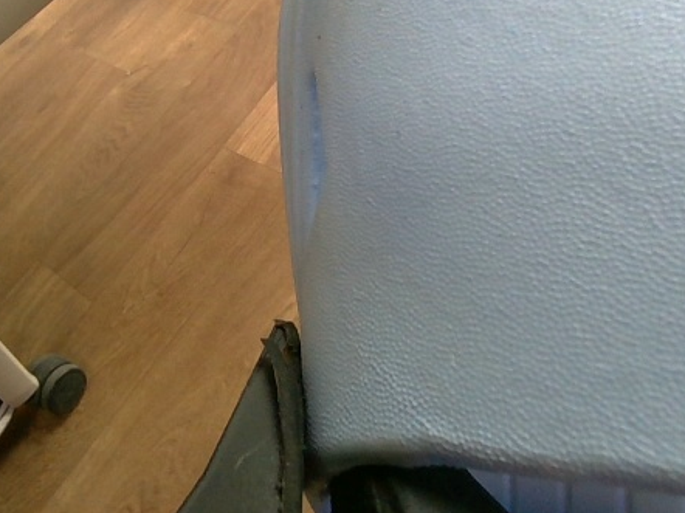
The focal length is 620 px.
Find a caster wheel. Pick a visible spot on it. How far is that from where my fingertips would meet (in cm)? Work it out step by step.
Where the fingertips would meet: at (306, 342), depth ~ 10.2 cm
Caster wheel: at (61, 389), depth ~ 61.0 cm
Ahead = object depth - fingertip depth = 61.0 - 10.2 = 50.8 cm
Right of the fingertips ~ -19.7 cm
Down from the fingertips ~ 15.4 cm
Straight-line distance = sqrt(ahead**2 + right**2 + down**2) = sqrt(50.8**2 + (-19.7)**2 + 15.4**2) = 56.6 cm
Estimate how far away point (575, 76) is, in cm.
6.1
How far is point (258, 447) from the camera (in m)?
0.066
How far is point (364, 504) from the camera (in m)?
0.062
